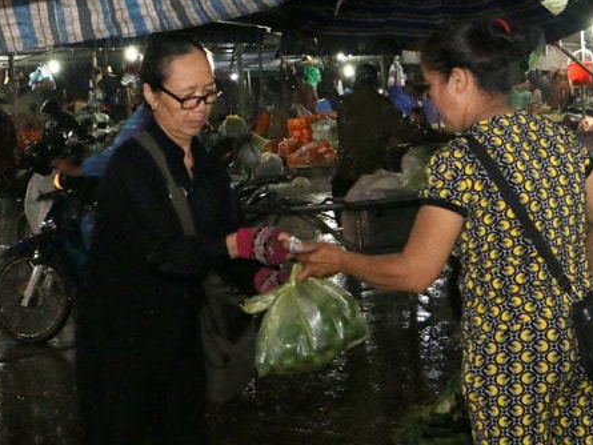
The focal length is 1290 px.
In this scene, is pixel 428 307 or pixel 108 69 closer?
pixel 428 307

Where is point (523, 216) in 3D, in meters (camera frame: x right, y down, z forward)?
(0.62, -0.02, 3.53)

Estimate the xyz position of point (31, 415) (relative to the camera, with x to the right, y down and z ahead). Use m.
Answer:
(-1.64, 1.20, 8.00)

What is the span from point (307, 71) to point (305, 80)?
0.69 ft

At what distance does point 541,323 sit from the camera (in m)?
3.55

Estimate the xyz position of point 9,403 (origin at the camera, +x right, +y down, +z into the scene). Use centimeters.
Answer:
(-184, 116, 831)

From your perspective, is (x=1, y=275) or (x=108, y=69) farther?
(x=108, y=69)

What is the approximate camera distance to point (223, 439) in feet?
23.8

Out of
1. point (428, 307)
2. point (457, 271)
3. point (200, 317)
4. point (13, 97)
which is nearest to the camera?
point (200, 317)

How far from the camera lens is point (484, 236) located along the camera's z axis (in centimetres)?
358

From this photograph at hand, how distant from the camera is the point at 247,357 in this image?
4263 millimetres

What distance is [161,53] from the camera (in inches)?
153

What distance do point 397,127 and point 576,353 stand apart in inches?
356

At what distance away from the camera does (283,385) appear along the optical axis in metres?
8.46

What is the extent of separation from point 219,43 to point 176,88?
33.5 ft

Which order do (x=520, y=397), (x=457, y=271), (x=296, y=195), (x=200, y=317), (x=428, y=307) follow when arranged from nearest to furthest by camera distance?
(x=520, y=397) → (x=200, y=317) → (x=457, y=271) → (x=428, y=307) → (x=296, y=195)

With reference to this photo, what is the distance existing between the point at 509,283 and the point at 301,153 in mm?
20928

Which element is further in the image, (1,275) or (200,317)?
(1,275)

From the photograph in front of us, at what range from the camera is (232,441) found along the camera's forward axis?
7182mm

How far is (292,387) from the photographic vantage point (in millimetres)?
8420

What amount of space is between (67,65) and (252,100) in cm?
424

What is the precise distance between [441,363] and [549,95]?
18.0m

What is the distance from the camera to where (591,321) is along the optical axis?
3.54 m
